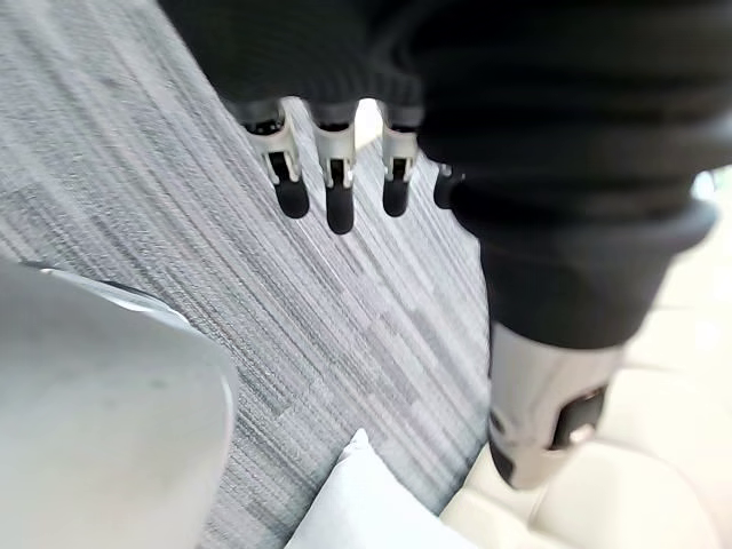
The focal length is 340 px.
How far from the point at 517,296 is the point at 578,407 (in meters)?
0.032

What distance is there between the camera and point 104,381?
12.7 centimetres

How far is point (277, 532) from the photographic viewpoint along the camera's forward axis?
20.95 inches

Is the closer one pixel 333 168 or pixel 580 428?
pixel 580 428

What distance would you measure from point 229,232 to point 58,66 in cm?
26.4

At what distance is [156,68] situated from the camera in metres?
0.466

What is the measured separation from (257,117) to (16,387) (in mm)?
114

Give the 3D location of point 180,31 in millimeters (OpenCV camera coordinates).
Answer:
(-37, -48, 66)

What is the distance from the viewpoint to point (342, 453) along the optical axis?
604 mm

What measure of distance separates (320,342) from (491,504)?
1.491 ft

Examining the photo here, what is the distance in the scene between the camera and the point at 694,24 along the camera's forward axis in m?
0.041

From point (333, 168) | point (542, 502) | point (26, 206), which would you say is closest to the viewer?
point (333, 168)

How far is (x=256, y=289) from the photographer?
20.81 inches

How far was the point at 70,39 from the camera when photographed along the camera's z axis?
1.372 ft

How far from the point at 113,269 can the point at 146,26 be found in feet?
1.063

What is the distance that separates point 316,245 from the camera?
1.937 feet

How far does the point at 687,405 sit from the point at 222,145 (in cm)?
87.6

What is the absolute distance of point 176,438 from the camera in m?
0.147

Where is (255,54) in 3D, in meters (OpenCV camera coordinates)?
(-0.023, -0.044, 0.067)

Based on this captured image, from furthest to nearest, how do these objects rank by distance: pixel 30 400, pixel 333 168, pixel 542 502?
pixel 542 502, pixel 333 168, pixel 30 400

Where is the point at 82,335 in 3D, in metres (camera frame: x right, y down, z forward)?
(-0.106, 0.018, 0.127)

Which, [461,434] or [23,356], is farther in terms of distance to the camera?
[461,434]

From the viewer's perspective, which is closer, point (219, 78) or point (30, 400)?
point (219, 78)
